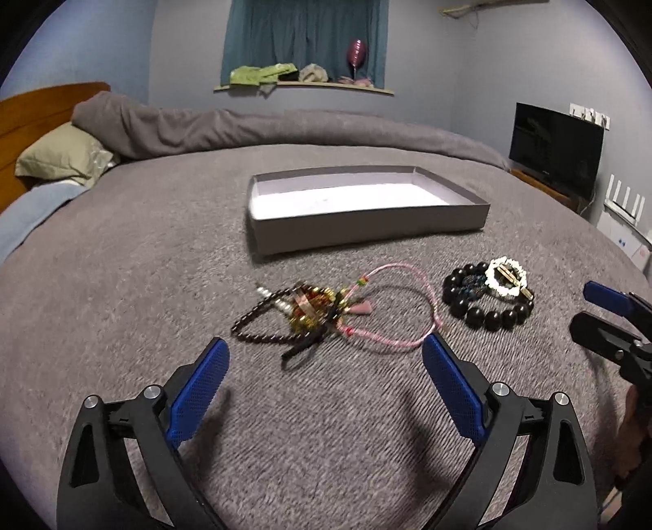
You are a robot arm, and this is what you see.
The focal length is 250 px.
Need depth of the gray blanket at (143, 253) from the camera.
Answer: It's about 23.0 cm away.
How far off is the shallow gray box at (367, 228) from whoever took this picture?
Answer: Around 23.9 cm.
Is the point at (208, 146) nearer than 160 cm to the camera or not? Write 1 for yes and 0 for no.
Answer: 1
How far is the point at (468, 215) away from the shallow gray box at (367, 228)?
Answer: It's about 13.9 cm.
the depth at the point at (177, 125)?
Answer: Maybe 68.3 cm.
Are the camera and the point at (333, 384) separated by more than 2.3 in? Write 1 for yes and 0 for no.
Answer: 1
